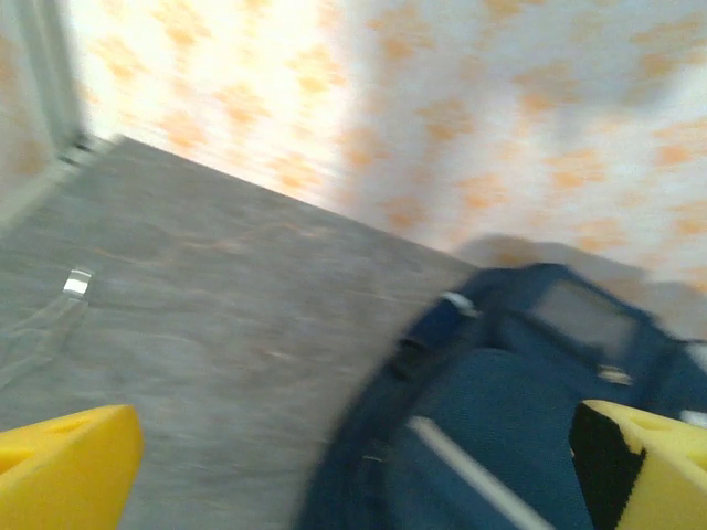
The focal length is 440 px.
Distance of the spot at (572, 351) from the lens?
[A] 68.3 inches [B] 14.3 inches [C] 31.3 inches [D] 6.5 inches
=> B
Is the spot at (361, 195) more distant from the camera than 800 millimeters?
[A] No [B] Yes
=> A
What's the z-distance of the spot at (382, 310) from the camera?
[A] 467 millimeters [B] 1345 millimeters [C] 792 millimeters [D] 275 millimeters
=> A
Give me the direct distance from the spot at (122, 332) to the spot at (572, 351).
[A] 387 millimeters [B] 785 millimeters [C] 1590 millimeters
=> A
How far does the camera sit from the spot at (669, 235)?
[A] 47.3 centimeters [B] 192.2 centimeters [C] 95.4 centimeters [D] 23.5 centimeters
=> A
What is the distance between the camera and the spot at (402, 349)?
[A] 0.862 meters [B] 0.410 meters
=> B
